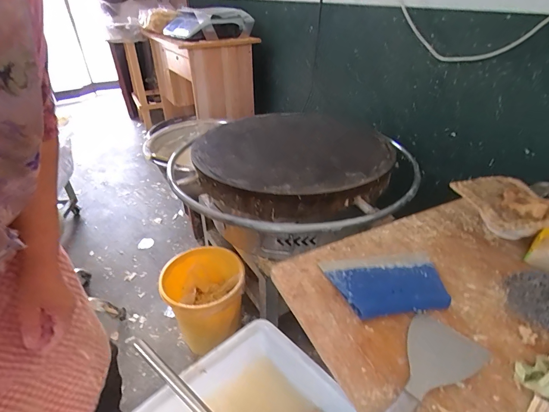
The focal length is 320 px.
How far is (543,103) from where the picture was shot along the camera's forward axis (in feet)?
2.639

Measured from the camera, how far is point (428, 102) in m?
1.074

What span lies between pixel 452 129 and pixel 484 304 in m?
0.701

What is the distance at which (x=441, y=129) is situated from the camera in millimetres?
1031

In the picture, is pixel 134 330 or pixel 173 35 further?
pixel 173 35

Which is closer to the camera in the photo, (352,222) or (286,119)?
(352,222)

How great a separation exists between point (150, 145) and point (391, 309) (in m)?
1.249

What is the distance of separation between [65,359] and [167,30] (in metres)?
1.806

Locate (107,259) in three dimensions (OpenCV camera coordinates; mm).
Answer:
(-708, 225, 1368)

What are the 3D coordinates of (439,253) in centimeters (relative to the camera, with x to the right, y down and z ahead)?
(29.2, 8.4, 57.3)

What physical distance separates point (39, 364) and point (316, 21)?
5.326 feet

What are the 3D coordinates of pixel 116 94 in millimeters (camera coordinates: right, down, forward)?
(-1250, -887, 2569)

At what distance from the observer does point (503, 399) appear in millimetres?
371

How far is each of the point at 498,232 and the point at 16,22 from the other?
0.717m

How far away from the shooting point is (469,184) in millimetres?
620

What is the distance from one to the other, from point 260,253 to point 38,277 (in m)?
0.519

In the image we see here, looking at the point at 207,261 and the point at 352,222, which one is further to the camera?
the point at 207,261

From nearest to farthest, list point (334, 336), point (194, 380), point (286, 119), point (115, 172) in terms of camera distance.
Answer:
1. point (334, 336)
2. point (194, 380)
3. point (286, 119)
4. point (115, 172)

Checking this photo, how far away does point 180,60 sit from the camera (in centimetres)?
176.2

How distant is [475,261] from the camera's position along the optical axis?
0.551 m

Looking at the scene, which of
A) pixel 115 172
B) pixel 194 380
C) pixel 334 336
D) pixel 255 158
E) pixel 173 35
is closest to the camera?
pixel 334 336

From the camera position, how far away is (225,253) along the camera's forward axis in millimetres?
1039

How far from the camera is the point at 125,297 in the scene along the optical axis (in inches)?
47.24
